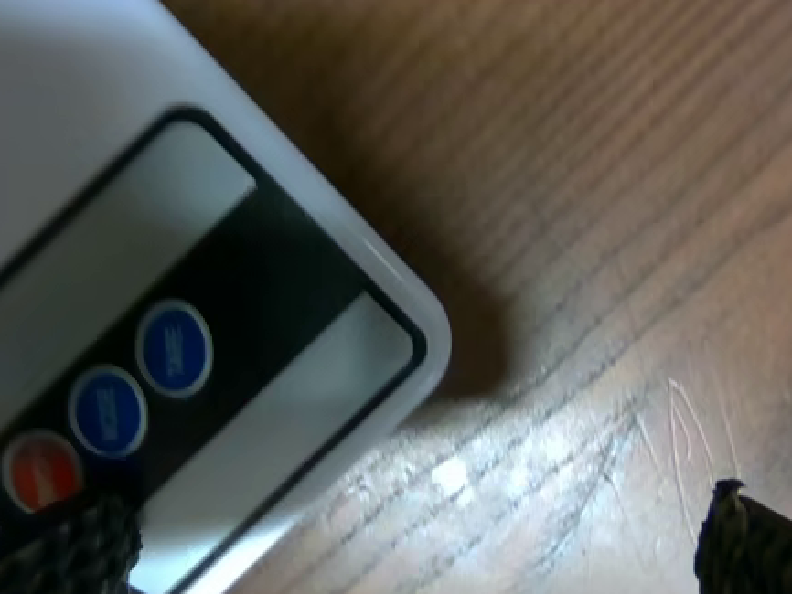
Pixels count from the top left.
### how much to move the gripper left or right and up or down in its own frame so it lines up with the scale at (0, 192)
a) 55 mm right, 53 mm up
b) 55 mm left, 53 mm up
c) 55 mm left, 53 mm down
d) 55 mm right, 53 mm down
b

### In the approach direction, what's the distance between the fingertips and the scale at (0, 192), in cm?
0.7 cm

